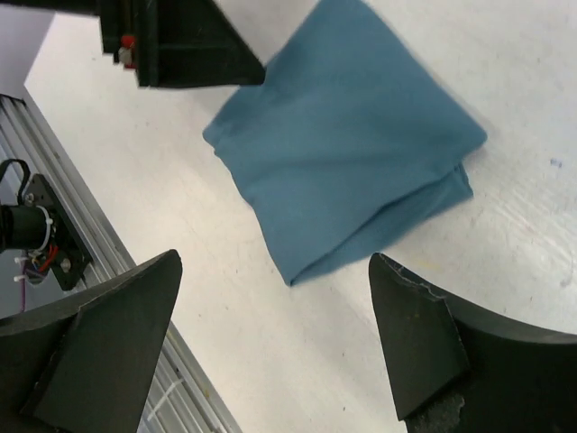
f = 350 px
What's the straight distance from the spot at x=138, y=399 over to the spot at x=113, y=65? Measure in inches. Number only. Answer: 20
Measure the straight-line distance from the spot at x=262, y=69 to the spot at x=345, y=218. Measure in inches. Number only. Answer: 5
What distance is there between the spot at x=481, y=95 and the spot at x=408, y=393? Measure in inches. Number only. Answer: 9
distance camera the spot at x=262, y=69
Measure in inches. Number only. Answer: 9
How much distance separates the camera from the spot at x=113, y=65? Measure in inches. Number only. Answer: 19
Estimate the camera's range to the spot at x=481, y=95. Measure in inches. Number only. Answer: 10
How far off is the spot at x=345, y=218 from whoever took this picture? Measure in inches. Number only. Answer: 12
